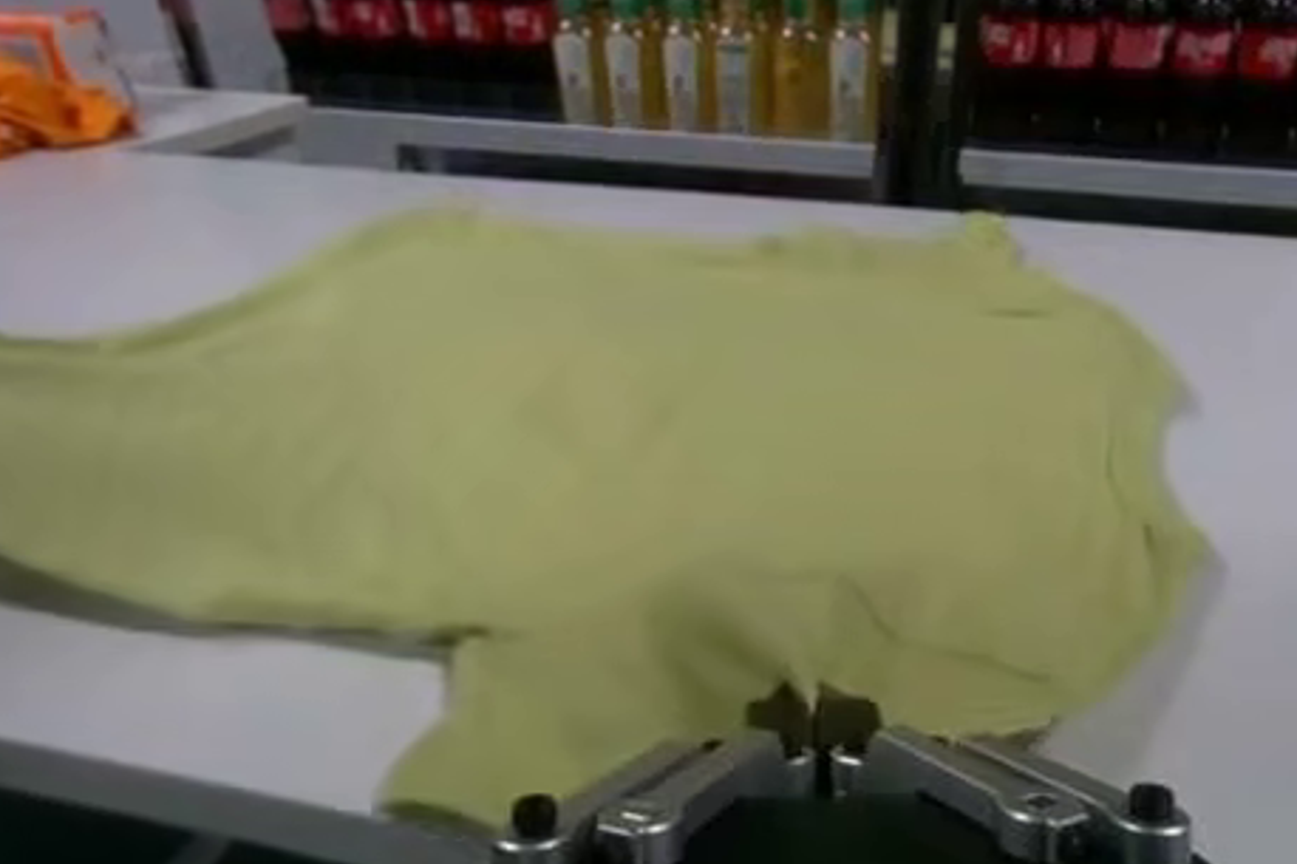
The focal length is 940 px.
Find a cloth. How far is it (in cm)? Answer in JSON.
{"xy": [664, 432], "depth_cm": 40.5}
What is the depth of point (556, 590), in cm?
31.9
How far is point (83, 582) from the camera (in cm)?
31.5
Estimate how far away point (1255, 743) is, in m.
0.279
